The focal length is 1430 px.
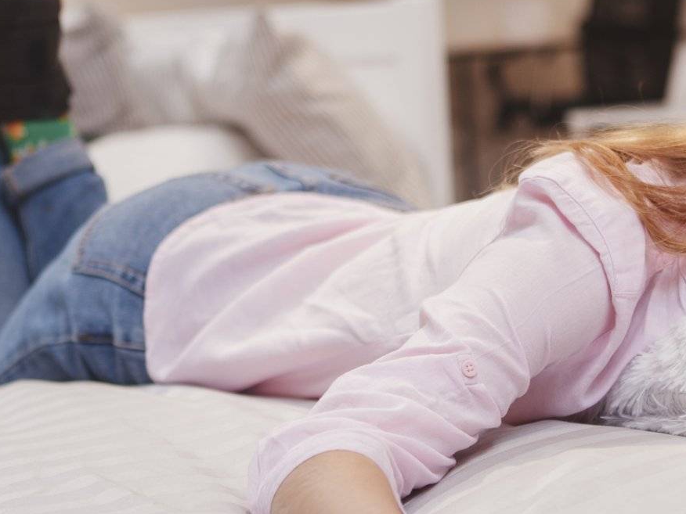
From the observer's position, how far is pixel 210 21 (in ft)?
10.7

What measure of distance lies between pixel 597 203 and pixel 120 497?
421 millimetres

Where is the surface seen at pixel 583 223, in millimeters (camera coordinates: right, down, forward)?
(184, -26, 1088)

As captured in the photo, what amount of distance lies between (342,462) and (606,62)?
531 centimetres

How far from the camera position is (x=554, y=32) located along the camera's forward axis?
256 inches

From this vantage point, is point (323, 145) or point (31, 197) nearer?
point (31, 197)

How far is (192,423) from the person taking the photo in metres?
1.26

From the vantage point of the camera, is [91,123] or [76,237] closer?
[76,237]

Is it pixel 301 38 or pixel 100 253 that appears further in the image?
pixel 301 38

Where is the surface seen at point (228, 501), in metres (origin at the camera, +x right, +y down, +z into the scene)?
(-0.08, 0.17, 1.01)

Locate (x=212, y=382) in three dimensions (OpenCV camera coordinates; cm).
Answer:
(-13, 13, 144)

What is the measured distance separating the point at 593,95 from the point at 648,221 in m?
5.01

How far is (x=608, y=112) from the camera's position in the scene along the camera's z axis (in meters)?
4.72

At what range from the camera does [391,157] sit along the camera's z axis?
306 cm

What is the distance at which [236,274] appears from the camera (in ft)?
4.95

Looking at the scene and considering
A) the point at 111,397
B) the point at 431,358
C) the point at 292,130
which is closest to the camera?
the point at 431,358

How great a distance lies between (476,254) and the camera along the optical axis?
1197mm

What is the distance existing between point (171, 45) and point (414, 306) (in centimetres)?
195

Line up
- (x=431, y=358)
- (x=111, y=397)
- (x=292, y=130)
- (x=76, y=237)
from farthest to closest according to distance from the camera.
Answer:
(x=292, y=130)
(x=76, y=237)
(x=111, y=397)
(x=431, y=358)

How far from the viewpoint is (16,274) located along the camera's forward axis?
1.91 meters

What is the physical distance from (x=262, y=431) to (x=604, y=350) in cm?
30

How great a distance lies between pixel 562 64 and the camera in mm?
6998

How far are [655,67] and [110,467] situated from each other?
5.20 m
